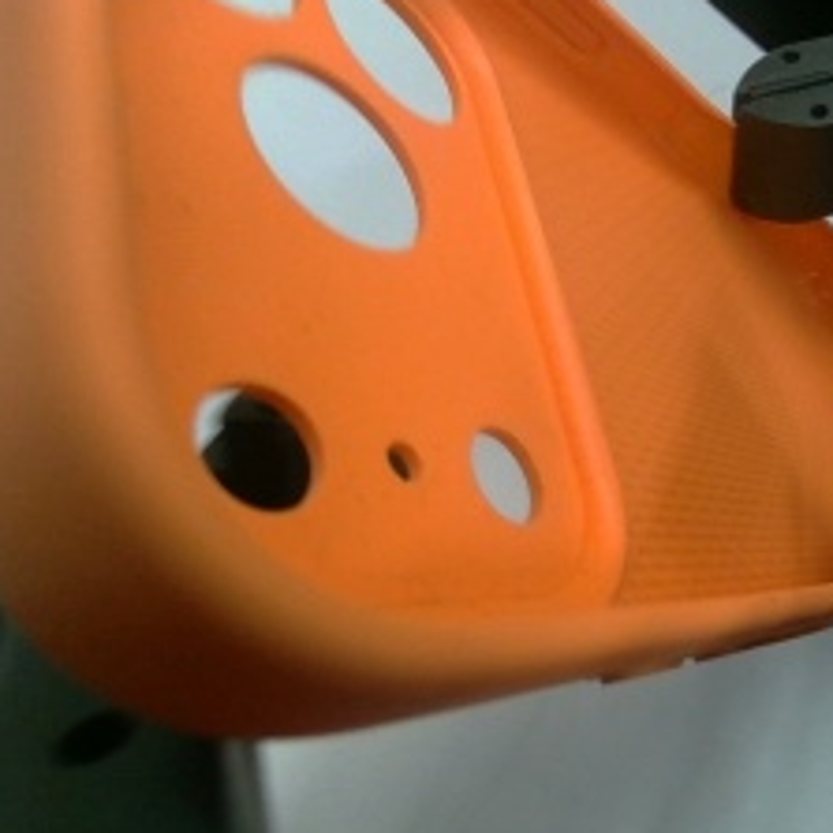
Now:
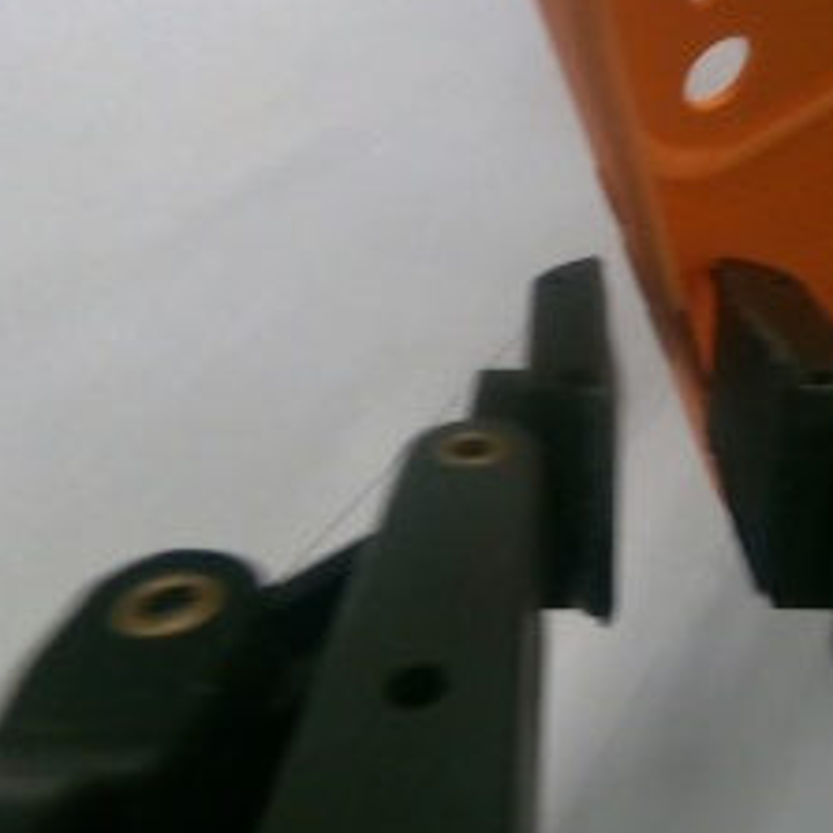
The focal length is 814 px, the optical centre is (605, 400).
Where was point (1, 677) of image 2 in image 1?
out of view
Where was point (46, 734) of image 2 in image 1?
on the gripper
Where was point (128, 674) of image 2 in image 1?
on the gripper
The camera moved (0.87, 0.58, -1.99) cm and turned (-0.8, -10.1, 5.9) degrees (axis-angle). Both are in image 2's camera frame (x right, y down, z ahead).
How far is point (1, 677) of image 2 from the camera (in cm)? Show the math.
Match in image 1: out of view, so can't triangulate
Estimated depth: about 17.7 cm
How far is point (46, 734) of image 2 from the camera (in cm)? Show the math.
Match in image 1: it moves with the camera, so can't triangulate
Estimated depth: about 5.4 cm
